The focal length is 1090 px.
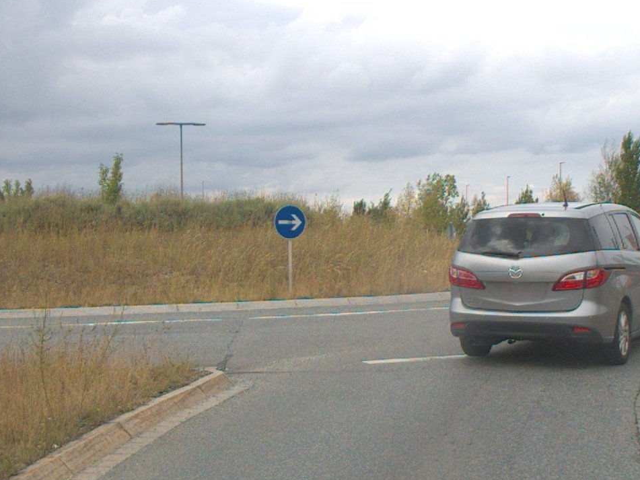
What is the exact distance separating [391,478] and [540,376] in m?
4.00

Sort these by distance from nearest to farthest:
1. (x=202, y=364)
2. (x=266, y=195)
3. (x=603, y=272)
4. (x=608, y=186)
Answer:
1. (x=603, y=272)
2. (x=202, y=364)
3. (x=266, y=195)
4. (x=608, y=186)

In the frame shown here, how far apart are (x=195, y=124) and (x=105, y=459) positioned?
49.6 m

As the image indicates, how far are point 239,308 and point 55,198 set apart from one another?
9.37m

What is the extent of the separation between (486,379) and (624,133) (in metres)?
56.6

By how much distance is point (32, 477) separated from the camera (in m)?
6.18

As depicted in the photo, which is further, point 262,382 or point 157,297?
point 157,297

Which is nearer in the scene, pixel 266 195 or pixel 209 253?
pixel 209 253

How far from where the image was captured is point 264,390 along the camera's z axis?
961cm

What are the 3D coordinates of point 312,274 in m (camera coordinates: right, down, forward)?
(-0.15, 0.65, 21.80)

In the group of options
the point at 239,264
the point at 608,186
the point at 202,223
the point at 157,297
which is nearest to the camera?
the point at 157,297

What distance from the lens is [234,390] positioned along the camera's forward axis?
9.57m

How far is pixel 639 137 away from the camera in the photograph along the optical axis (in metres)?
64.4

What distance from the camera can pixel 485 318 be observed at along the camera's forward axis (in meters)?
10.8

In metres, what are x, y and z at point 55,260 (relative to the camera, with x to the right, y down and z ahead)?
(-5.31, 0.40, 21.70)

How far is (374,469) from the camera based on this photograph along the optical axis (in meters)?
6.76

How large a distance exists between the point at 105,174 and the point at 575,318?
64.5ft

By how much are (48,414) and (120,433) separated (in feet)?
1.97

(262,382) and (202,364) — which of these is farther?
(202,364)

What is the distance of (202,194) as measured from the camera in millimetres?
31222

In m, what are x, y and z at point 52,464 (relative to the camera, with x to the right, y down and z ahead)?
(-1.62, 1.29, 6.55)

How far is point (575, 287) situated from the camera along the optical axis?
10.5 m

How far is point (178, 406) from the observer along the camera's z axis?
8.65m
